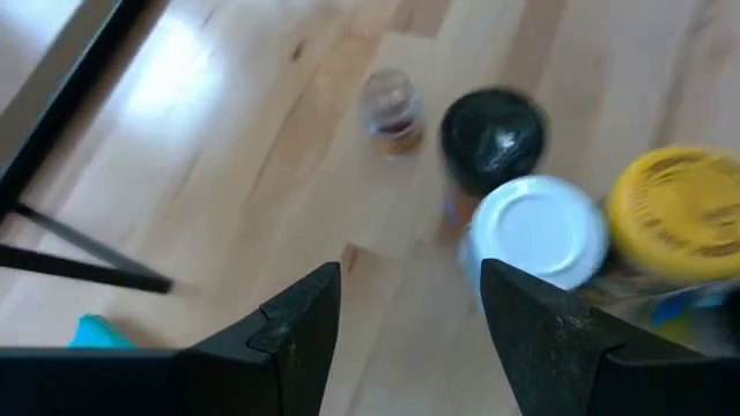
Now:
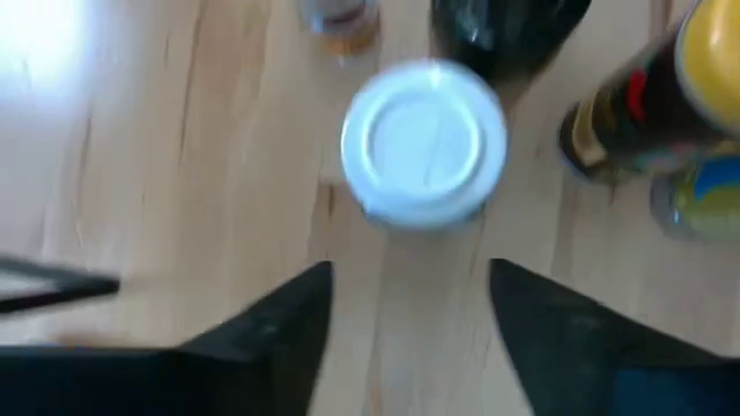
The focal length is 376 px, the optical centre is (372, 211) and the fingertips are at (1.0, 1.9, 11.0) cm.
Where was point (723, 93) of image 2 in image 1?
[629, 245]
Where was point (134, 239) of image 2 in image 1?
[193, 255]
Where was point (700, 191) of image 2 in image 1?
[655, 320]
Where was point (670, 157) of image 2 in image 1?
[616, 285]
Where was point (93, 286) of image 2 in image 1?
[148, 277]
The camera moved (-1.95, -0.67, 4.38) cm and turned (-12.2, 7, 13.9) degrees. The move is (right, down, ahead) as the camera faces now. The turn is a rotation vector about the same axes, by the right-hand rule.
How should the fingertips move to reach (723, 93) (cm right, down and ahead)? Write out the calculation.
In image 1: (629, 245)
Lens distortion: small
Without the rotation = (629, 245) rotated by (12.2, -7, -13.9) degrees = (562, 111)
Disparity in x = 562 - 723 = -161 px
Pixels from centre = 562 - 372 = 190 px
Depth = (focal length × move right - pixels from centre × move ahead) / disparity = (376 × (-1.95) - 190 × 4.38) / (-161) = (-733.2 - 832.2) / (-161) = -1565.4 / (-161) = 9.7 cm
Right of the camera ≈ 9.2 cm
Down from the camera ≈ -3.1 cm
From the fingertips = (right, down, depth) - fingertips = (9.2, -3.1, 9.7) - (1.0, 1.9, 11.0) = (8.2, -5.0, -1.3) cm
Between the fingers? no
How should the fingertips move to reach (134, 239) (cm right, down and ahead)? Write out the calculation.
In image 1: (193, 255)
Lens distortion: small
Without the rotation = (193, 255) rotated by (12.2, -7, -13.9) degrees = (144, 225)
Disparity in y = 225 - 239 = -14 px
Pixels from centre = 225 - 211 = 14 px
Depth = (focal length × move down - pixels from centre × move ahead) / disparity = (376 × (-0.67) - 14 × 4.38) / (-14) = (-251.92 - 61.32) / (-14) = -313.24 / (-14) = 22.4 cm
Right of the camera = (x - centre x) × depth / focal length = (134 - 372) × 22.4 / 376 = -14.2 cm
Down from the camera = (y - centre y) × depth / focal length = (239 - 211) × 22.4 / 376 = 1.7 cm
From the fingertips = (right, down, depth) - fingertips = (-14.2, 1.7, 22.4) - (1.0, 1.9, 11.0) = (-15.2, -0.2, 11.4) cm
Between the fingers? no
